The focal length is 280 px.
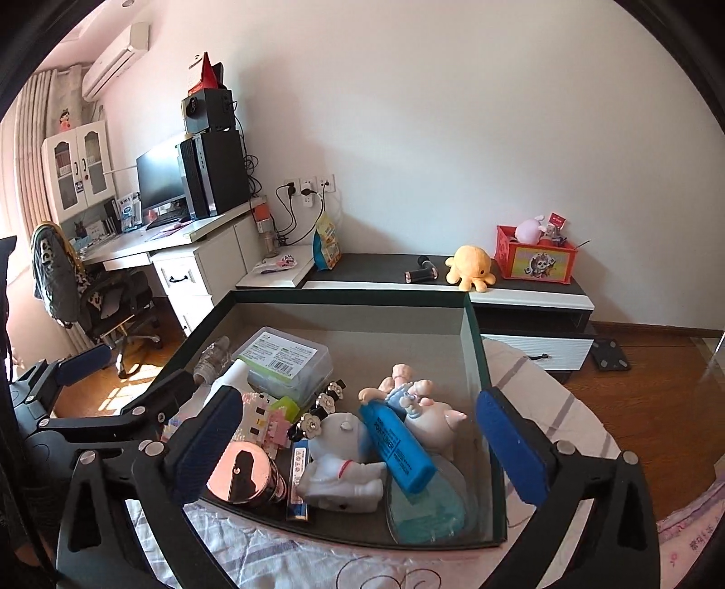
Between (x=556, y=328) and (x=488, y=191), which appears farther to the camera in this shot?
(x=488, y=191)

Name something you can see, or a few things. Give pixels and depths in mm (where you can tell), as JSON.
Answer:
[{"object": "blue marker", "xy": [396, 446], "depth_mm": 150}, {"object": "rose-gold lid", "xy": [242, 471], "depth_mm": 137}, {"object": "labelled clear case", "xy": [283, 362]}, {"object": "shallow dark-green box", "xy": [476, 349], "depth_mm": 217}]

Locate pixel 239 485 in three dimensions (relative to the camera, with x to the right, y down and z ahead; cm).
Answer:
(-6.8, 10.2, 13.0)

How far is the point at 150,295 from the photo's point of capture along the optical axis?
141.5 cm

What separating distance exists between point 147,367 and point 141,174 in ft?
3.868

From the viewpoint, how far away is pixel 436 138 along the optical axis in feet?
3.153

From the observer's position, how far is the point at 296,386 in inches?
8.70

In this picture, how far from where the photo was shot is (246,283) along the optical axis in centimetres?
111.3

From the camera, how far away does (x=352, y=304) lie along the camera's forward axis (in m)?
0.301

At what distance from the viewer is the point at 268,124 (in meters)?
1.051

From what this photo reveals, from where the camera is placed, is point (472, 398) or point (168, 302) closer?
point (472, 398)

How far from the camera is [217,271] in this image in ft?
3.285

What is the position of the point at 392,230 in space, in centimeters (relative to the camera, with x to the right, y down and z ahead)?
(15.9, -36.2, 123.1)

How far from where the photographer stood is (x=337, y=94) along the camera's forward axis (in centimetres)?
93.2

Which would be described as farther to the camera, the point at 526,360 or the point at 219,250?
the point at 219,250

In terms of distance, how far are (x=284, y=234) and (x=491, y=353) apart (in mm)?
1248

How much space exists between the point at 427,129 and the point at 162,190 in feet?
4.570

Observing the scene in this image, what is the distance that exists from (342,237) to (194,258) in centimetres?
68.9
